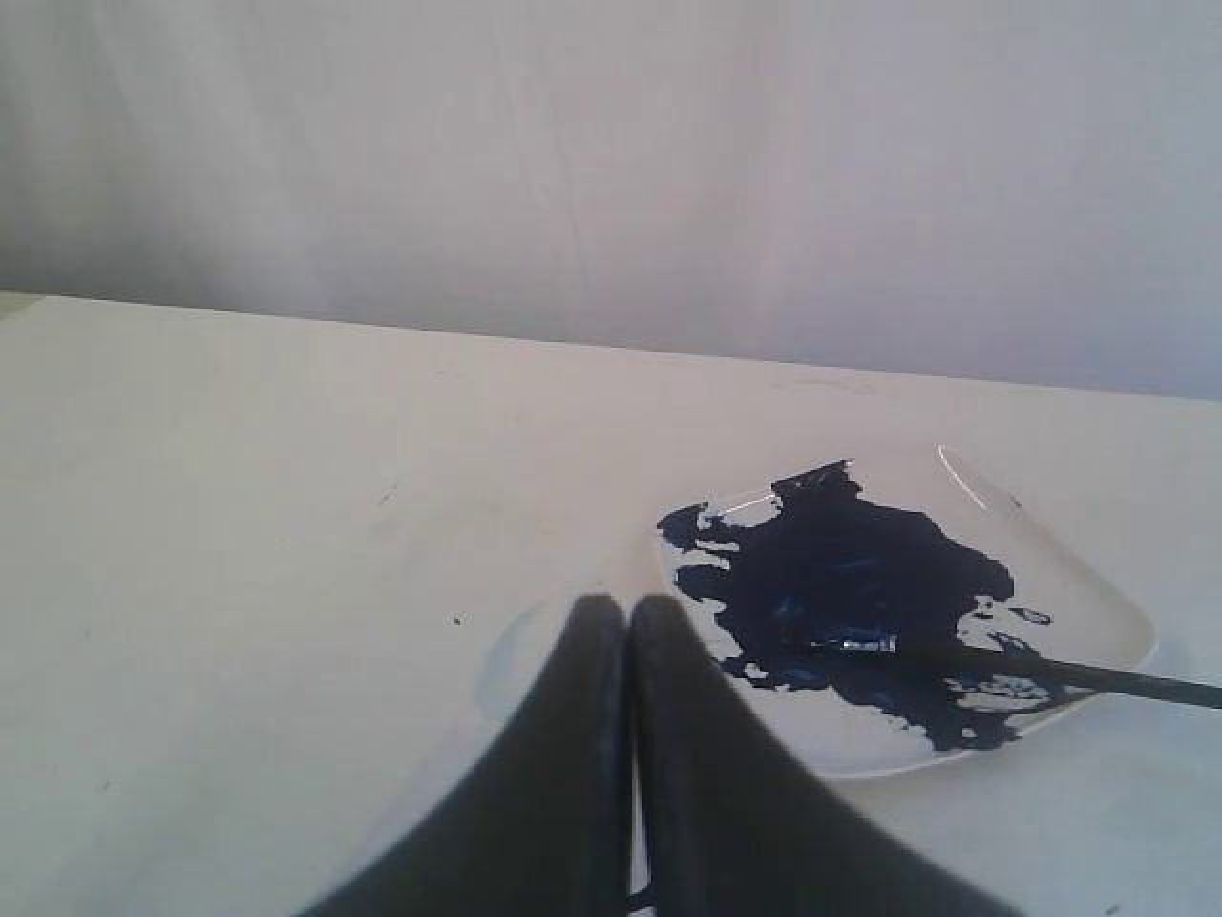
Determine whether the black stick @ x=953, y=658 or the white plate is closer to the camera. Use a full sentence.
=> Measured from the camera, the closer of the black stick @ x=953, y=658 and the white plate is the black stick.
